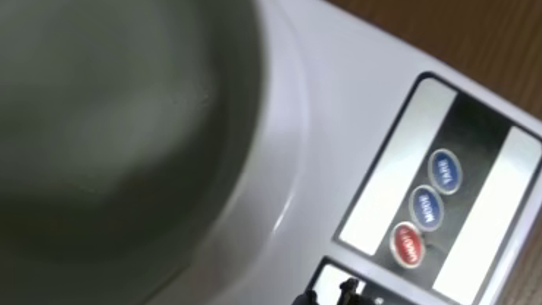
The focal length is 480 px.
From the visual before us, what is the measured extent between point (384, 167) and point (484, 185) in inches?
1.44

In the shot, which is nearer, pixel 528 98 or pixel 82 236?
pixel 82 236

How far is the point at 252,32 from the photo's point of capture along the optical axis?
0.111 metres

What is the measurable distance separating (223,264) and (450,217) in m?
0.078

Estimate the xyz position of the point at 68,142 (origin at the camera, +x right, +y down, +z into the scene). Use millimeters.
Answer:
(-63, -3, 160)

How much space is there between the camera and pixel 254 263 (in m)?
0.158

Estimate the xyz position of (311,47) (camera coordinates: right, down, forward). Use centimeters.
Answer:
(1.5, -3.7, 16.8)

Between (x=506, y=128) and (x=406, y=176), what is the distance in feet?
0.135

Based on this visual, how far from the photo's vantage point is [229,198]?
0.340 ft

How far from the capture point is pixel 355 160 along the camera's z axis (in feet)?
0.530

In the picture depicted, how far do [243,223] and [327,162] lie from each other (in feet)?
0.114

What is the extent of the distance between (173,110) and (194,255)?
2.53 inches

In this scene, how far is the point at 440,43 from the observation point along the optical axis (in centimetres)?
18.6

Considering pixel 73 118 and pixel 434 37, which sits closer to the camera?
pixel 73 118

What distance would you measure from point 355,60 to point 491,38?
0.064 metres

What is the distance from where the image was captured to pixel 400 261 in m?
0.158

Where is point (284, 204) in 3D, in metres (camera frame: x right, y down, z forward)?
(0.005, 0.017, 0.160)

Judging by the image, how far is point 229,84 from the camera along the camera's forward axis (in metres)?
0.145

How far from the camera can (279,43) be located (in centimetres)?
15.5

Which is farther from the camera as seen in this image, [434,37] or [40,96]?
[434,37]

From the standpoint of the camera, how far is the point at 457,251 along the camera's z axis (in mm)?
159
